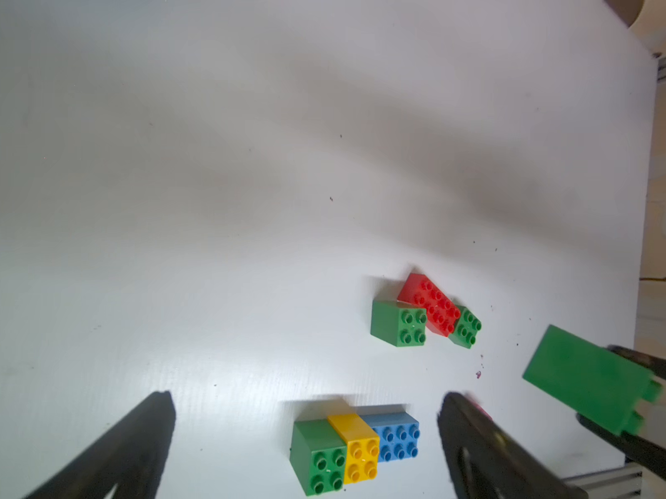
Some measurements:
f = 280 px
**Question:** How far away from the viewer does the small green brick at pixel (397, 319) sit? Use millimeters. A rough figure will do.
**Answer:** 240 mm.

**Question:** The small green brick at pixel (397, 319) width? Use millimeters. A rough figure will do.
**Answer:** 46 mm.

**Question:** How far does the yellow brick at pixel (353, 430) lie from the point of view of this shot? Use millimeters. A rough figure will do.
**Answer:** 232 mm.

